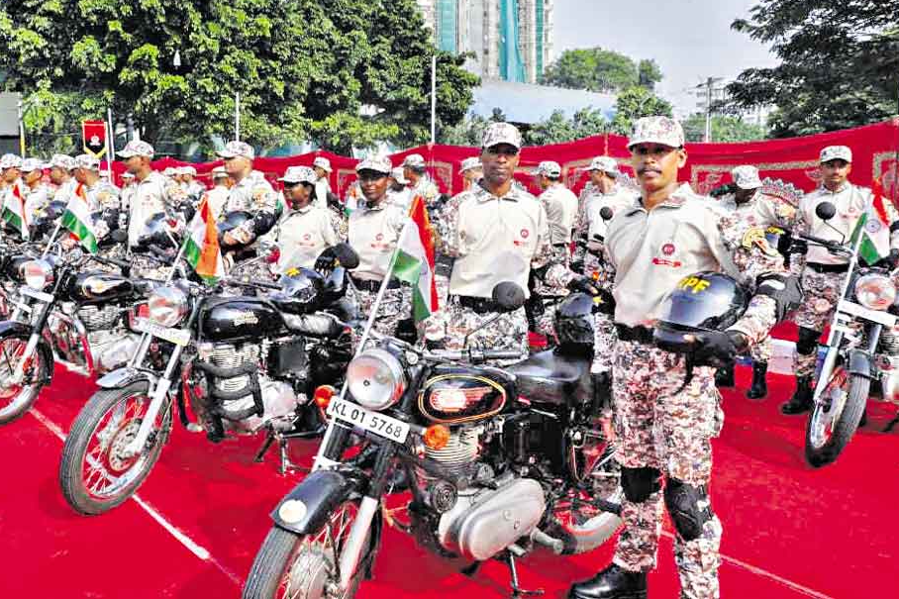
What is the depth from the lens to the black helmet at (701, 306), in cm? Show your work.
Edge pixels: (730, 276), (665, 349)
Real size parallel to the image plane ~ 31.1 cm
Size in the image = sqrt((730 - 665)**2 + (349 - 276)**2) = 98 px
Focal length ~ 810 px
Depth = focal length * real size / size in the image = 810 * 31.1 / 98 = 257.1 cm
